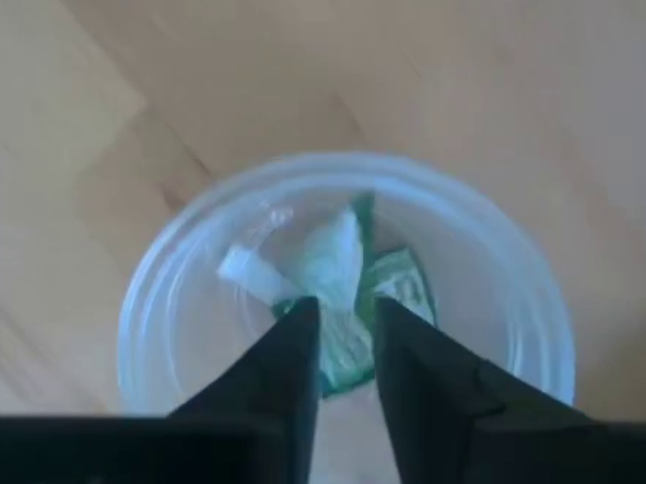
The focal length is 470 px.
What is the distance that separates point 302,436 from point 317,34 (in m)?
0.119

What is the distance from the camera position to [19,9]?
148 mm

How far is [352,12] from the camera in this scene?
0.141 m

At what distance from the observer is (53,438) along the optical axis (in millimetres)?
35

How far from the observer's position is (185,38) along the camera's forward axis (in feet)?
0.481

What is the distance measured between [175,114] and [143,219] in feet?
0.127

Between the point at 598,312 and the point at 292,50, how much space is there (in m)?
0.132

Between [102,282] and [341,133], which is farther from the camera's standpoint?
[102,282]

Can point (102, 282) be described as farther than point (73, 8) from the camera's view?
Yes

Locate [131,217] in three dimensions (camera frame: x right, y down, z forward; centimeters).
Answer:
(-6.8, -0.9, 16.5)

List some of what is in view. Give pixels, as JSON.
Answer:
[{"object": "clear round plastic cup", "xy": [341, 286]}]

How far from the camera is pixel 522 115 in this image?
0.481ft

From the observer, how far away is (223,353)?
0.575 feet

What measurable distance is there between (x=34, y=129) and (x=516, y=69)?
0.522ft

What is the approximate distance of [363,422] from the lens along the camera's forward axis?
0.578 feet

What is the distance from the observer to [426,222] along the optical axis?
156 millimetres

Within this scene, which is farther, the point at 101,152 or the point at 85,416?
the point at 101,152

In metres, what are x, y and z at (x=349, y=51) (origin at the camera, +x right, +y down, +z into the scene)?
(0.008, -0.058, 0.145)
